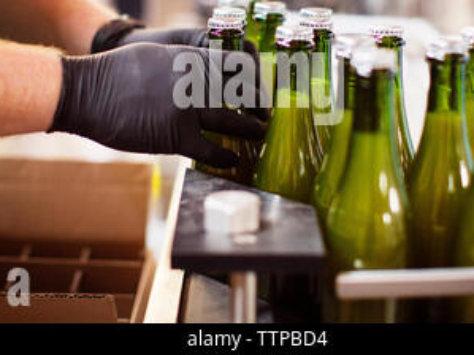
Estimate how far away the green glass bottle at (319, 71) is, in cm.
96.9
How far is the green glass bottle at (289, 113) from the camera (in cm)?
98.0
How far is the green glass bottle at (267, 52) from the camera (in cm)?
112.8
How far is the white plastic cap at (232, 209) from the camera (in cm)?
66.8
